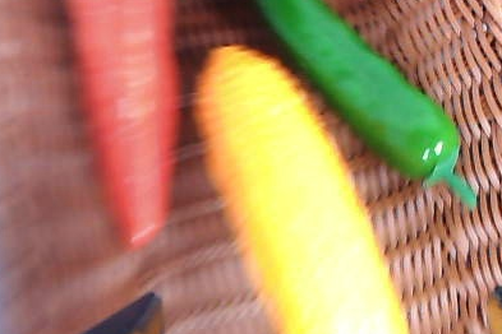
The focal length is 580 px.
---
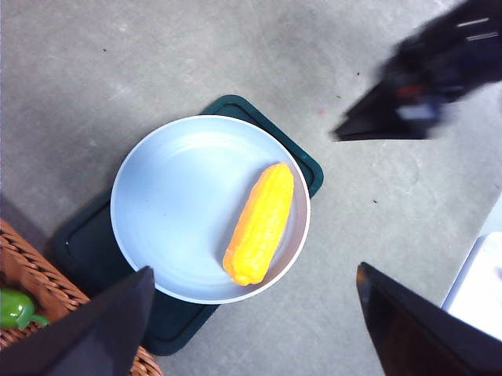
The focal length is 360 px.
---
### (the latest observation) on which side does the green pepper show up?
left

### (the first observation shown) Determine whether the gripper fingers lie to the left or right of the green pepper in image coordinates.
left

